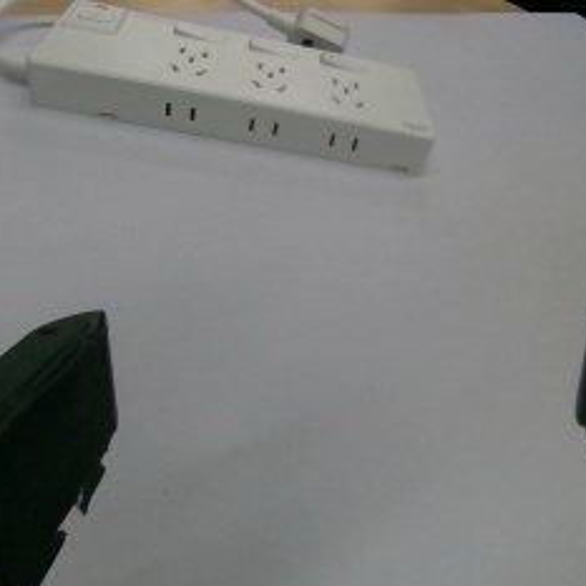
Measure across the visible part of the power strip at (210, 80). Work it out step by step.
Real size ≈ 21.1 cm
Edge pixels: (35, 47), (428, 121)
Size in the image = √((428 − 35)² + (121 − 47)²) = 400 px
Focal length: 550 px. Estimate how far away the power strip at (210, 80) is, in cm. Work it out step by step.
Depth = focal length × real size / size in the image = 550 × 21.1 / 400 = 29.0 cm
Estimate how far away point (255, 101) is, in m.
0.282
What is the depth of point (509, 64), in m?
0.470
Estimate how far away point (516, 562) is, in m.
0.167
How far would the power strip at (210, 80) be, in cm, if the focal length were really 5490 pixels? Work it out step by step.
Depth = focal length × real size / size in the image = 5490 × 21.1 / 400 = 289.6 cm
